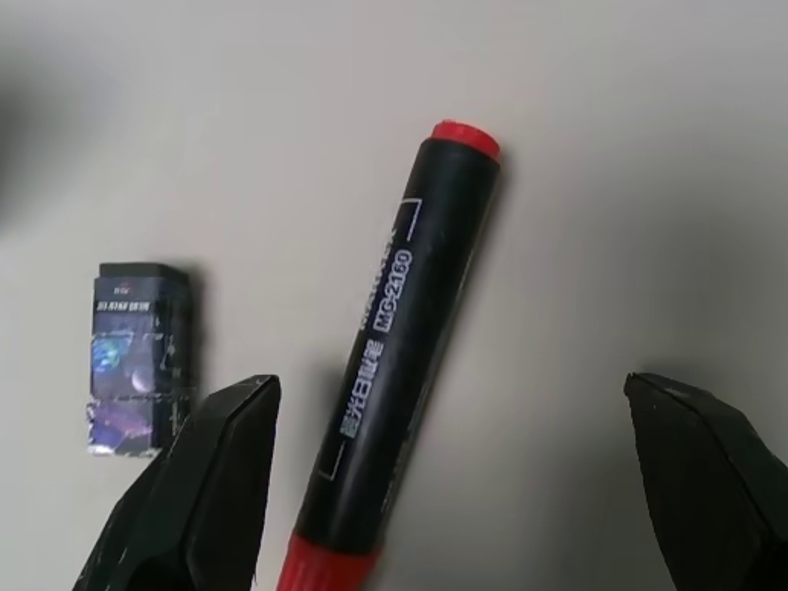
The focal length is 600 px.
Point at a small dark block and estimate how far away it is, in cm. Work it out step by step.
Position in the image: (139, 361)
Endpoints: (139, 455), (149, 264)
Size in the image = sqrt((149 - 139)**2 + (455 - 264)**2) = 191 px
Real size ~ 4.2 cm
Distance = focal length * real size / size in the image = 600 * 4.2 / 191 = 13.2 cm
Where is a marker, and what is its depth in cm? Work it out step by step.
Position in the image: (403, 348)
Endpoints: (340, 395), (423, 422)
Size in the image = sqrt((423 - 340)**2 + (422 - 395)**2) = 87 px
Real size ~ 1.9 cm
Distance = focal length * real size / size in the image = 600 * 1.9 / 87 = 13.1 cm
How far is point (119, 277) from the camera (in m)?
0.131
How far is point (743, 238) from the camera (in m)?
0.128
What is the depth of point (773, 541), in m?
0.075
